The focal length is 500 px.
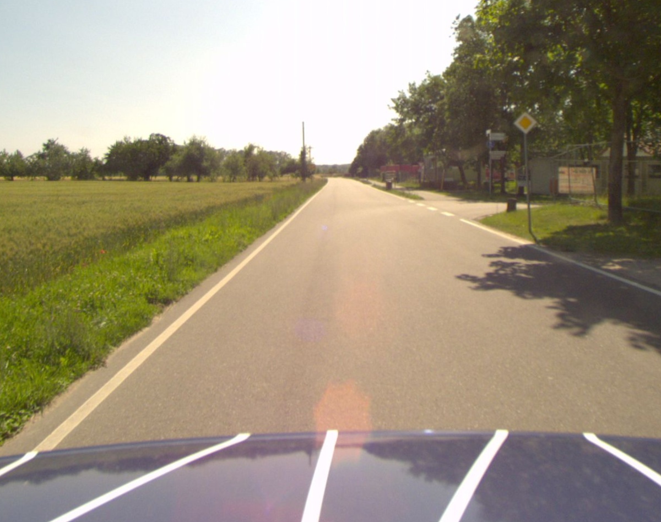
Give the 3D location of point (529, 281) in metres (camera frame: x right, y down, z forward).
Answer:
(3.07, 0.28, 7.84)

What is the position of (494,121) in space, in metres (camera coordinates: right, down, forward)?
(12.61, -10.68, 36.99)

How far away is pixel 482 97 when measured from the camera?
1391 inches

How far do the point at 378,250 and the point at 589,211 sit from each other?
293 inches

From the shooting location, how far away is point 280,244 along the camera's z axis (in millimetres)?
12488

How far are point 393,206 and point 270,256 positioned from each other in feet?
48.3

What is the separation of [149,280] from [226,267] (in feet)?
6.75

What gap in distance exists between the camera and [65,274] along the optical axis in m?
8.27

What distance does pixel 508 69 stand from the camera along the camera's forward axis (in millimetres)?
11150

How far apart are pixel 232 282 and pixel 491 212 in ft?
46.2

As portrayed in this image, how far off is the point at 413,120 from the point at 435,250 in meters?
46.8

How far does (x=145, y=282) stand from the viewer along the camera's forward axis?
7.40 m

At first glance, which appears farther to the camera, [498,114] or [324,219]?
[498,114]

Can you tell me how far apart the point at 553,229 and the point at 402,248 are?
4464 mm

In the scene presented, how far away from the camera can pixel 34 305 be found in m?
6.25

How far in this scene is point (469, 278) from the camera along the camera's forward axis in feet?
26.5

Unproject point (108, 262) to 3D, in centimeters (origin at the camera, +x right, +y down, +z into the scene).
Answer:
(-420, -1, 971)

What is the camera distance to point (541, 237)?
11958mm

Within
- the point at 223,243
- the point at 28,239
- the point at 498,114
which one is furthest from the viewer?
the point at 498,114

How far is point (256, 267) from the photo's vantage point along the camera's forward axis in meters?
9.50

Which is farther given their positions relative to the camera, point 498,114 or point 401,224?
point 498,114

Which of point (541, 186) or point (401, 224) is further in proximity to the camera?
point (541, 186)

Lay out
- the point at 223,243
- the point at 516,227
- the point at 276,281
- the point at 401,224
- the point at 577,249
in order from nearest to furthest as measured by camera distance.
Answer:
the point at 276,281 < the point at 577,249 < the point at 223,243 < the point at 516,227 < the point at 401,224
